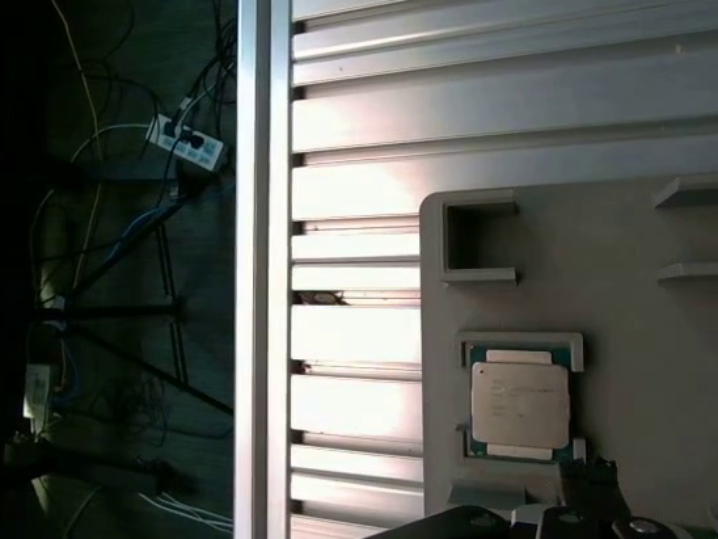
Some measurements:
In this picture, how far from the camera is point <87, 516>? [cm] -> Around 128.3cm
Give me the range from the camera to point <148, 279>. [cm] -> Around 126.2cm
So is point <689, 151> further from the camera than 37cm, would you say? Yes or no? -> No
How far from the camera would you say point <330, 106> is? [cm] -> Around 28.3cm
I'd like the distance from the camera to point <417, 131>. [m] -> Around 0.270m
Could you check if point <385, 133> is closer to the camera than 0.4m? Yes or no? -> Yes
